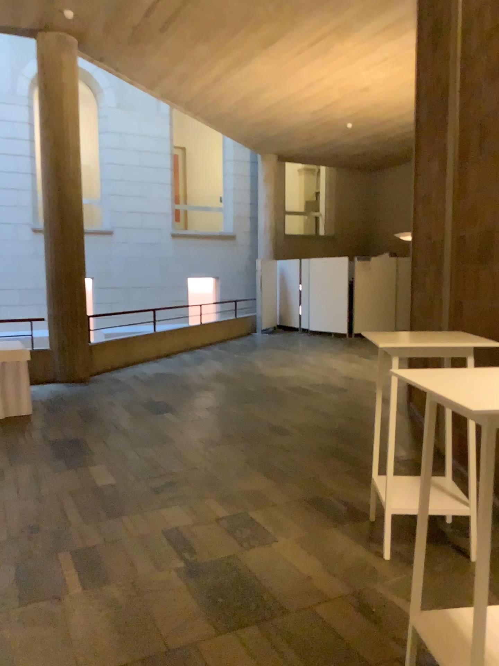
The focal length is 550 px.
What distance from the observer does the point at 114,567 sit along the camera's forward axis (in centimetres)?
285

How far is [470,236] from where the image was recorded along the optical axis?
4219 mm

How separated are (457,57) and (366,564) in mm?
3374

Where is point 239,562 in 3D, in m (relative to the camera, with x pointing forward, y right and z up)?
(2.89, -0.05, -1.24)

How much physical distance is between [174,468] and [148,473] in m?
0.21

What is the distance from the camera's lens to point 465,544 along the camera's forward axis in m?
3.02

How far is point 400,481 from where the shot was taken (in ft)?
8.87

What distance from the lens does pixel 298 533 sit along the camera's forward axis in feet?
10.5

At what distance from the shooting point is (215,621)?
2.42 metres

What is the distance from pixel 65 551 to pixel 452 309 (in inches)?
130

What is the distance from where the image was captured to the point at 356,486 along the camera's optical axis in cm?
389

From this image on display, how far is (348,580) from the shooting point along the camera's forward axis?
272 centimetres

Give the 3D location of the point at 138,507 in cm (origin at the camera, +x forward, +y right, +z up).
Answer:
(357, -72, -117)

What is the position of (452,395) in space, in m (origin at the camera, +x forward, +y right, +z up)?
(1.59, 0.59, -0.20)

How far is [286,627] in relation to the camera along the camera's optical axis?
2.38 m

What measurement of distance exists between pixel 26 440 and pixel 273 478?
2.39 m

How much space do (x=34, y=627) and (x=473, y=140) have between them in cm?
406

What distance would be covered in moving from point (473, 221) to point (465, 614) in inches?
120
